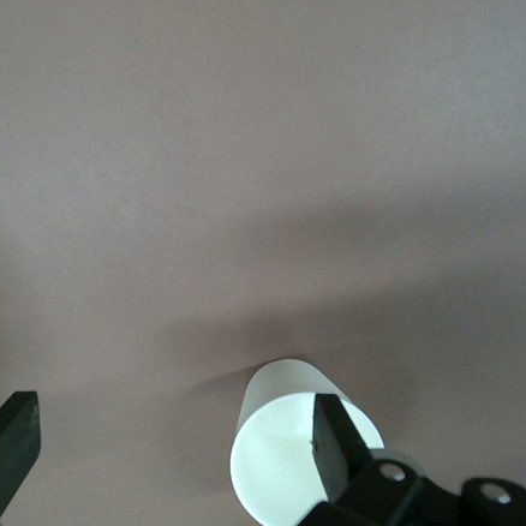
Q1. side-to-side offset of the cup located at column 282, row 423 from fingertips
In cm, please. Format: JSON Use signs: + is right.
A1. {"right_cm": 6.2}

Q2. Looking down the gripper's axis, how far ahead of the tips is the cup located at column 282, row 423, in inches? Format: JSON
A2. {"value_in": 5.5}

